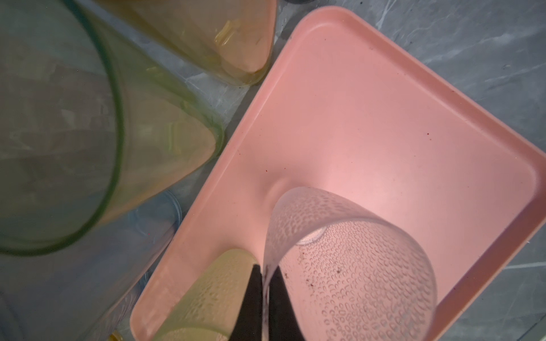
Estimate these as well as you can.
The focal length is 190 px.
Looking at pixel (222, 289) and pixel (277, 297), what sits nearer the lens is pixel (277, 297).
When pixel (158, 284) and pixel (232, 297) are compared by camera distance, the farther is pixel (158, 284).
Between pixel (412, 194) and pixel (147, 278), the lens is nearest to pixel (412, 194).
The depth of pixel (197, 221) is 203 millimeters.
